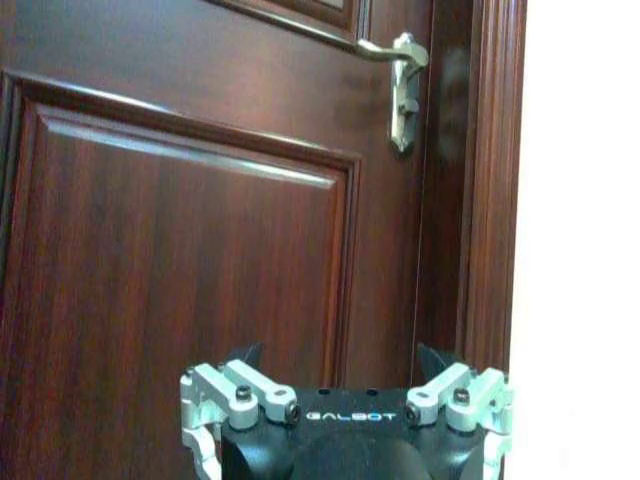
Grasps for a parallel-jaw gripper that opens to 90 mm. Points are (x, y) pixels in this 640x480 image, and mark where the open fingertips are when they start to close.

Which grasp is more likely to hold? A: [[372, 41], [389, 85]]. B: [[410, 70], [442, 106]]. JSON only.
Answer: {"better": "A", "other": "finger_hits_object"}

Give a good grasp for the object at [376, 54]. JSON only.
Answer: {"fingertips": [[388, 39], [390, 83]]}

